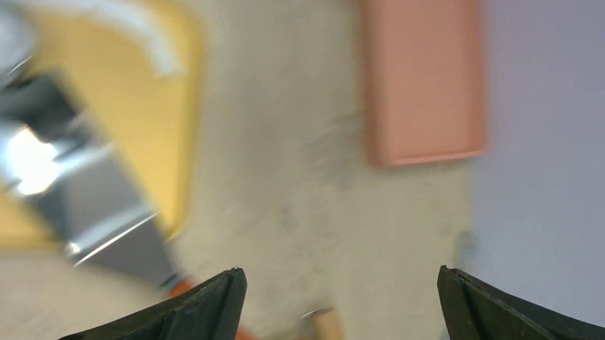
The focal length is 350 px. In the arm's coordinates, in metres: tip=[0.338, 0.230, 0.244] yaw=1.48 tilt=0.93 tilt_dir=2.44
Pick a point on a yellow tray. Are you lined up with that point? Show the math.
Yellow tray: at (142, 105)
Going straight down, the gripper lands at: (193, 205)
Gap right in the picture ≈ -0.038 m
Gap up in the picture ≈ 0.091 m
Picture right, in the arm's axes = (cos(yaw), sin(yaw)) = (cos(1.48), sin(1.48)) = (0.091, 0.996)
Picture up, in the arm's axes = (-sin(yaw), cos(yaw)) = (-0.996, 0.091)
Move = gap right × picture right + gap up × picture up = -0.038 × (0.091, 0.996) + 0.091 × (-0.996, 0.091) = (-0.094, -0.030) m
Goal = tip + move = (0.338, 0.230) + (-0.094, -0.030) = (0.244, 0.200) m
Distance to move = √((-0.094)² + (-0.030)²) = 0.099 m
Lined up (within 0.02 m)? 0.099 ≥ 0.02, so no
